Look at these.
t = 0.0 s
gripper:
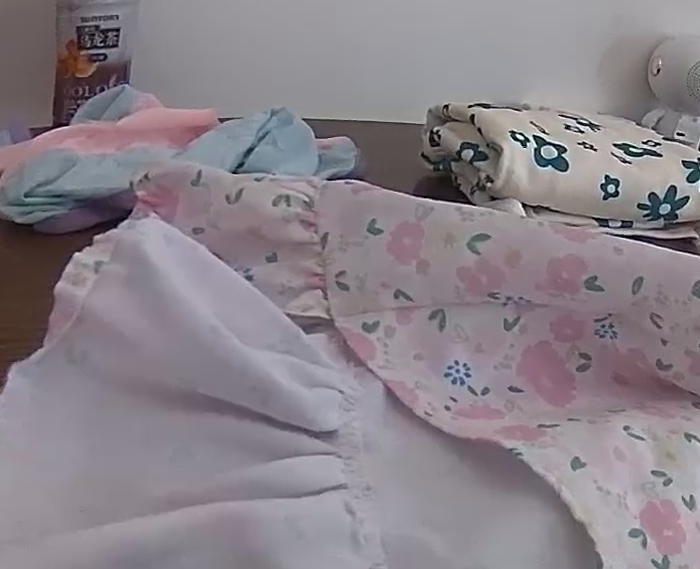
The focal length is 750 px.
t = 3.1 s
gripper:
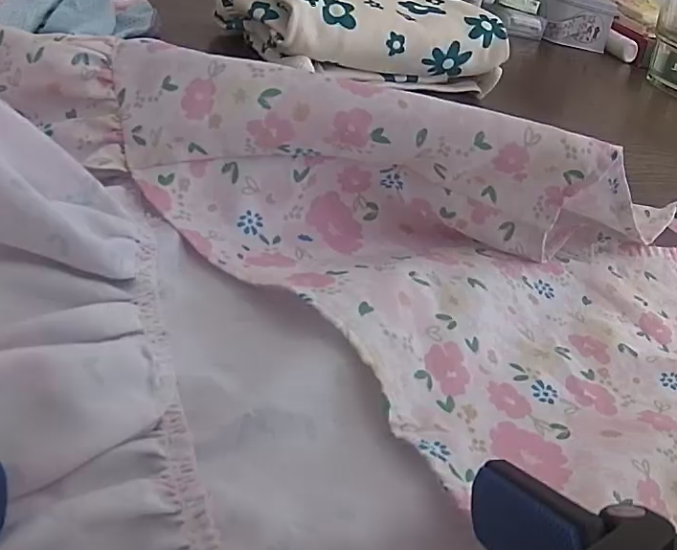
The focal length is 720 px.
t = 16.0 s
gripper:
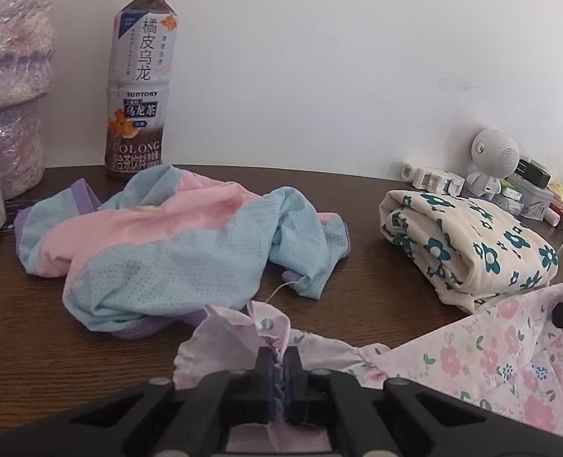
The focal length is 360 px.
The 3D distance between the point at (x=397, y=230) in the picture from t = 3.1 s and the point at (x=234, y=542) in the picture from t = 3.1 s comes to 5.8 in.
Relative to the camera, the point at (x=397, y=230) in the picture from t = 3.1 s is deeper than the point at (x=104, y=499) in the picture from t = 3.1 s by 4.9 in.
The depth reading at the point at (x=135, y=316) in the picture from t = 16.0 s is 6.8 in.
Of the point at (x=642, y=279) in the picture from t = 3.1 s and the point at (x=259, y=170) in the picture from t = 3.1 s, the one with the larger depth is the point at (x=642, y=279) in the picture from t = 3.1 s.
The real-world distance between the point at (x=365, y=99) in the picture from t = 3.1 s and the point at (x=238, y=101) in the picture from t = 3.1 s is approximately 1.7 in.
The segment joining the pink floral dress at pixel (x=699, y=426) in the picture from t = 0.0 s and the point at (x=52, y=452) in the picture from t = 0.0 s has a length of 8.1 in.
